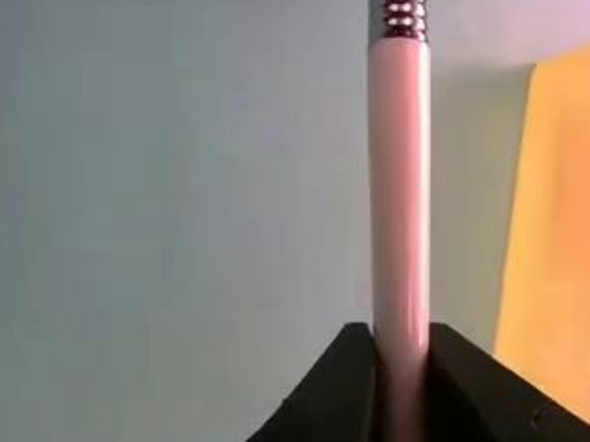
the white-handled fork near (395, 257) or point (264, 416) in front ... the white-handled fork near (395, 257)
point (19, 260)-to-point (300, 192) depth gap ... 64 millimetres
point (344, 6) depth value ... 265 millimetres
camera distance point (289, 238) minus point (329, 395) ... 172 millimetres
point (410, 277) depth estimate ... 92 millimetres
